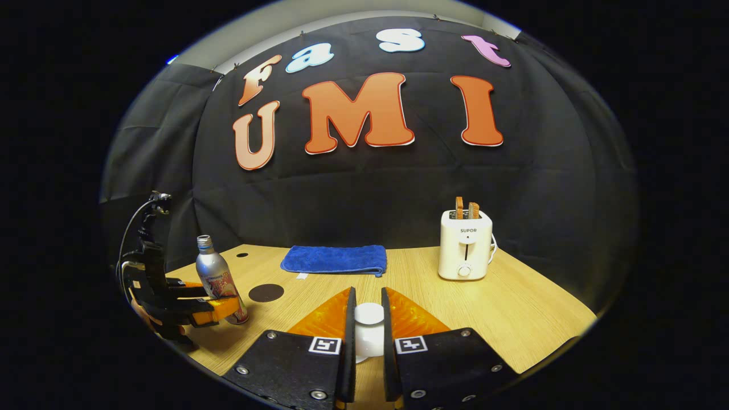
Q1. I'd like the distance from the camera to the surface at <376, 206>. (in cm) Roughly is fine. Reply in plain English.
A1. The surface at <376, 206> lies at roughly 58 cm from the camera.

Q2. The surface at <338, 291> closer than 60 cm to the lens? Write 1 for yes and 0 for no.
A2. 1

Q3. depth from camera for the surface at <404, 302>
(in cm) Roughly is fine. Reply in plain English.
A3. The surface at <404, 302> lies at roughly 12 cm from the camera.

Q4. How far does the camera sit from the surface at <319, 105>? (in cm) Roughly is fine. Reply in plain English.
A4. Seen from the camera, the surface at <319, 105> lies at a depth of 52 cm.

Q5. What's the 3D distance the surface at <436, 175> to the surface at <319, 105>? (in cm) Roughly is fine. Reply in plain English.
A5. The real-world distance between the surface at <436, 175> and the surface at <319, 105> is approximately 47 cm.

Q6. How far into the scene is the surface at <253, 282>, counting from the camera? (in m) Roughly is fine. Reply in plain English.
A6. The distance from the camera to the surface at <253, 282> is 0.41 m.

